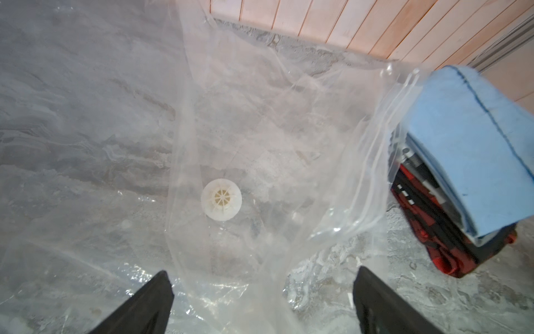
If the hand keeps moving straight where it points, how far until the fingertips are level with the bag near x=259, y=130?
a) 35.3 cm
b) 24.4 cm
b
